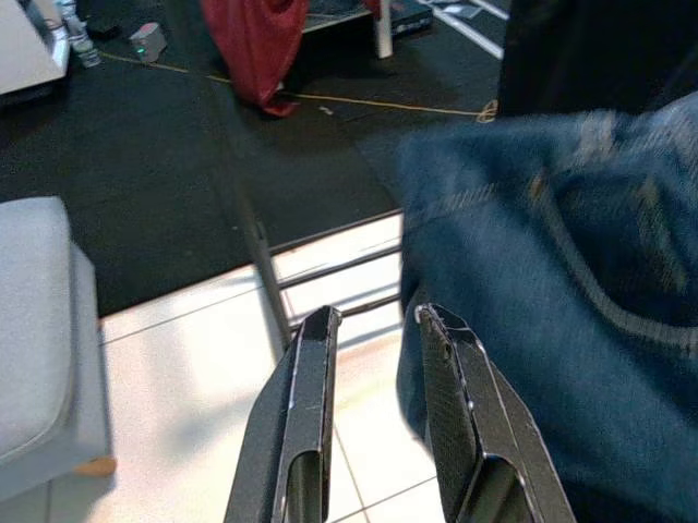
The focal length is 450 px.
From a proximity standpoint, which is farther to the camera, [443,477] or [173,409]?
[173,409]

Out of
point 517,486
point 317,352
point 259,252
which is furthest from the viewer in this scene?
point 259,252

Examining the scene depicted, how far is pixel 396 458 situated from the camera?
0.79 meters

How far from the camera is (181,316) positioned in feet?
3.37

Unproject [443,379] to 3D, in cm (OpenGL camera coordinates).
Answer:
(1.8, -2.4, -8.9)

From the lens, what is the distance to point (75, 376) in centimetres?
69.5

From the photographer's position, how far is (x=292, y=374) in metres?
0.08

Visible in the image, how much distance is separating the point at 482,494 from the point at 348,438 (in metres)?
0.80

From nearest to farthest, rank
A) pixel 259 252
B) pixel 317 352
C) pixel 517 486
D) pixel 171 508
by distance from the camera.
1. pixel 517 486
2. pixel 317 352
3. pixel 259 252
4. pixel 171 508

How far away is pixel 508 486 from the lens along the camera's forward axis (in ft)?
0.21

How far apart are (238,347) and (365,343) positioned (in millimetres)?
277

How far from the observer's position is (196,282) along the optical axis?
108.8 cm

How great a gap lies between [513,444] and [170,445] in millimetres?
922

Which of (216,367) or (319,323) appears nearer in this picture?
(319,323)

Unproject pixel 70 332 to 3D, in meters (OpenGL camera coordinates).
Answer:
(-0.445, -0.113, -0.693)

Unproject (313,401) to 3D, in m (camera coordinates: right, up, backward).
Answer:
(-0.007, -0.023, -0.073)

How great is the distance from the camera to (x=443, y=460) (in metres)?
0.09

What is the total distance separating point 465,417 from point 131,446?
958 millimetres

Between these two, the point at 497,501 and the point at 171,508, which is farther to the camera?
the point at 171,508

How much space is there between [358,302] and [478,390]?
0.93m

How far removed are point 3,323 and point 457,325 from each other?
758 mm

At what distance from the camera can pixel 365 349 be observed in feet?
3.01

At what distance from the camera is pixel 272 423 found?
73 millimetres
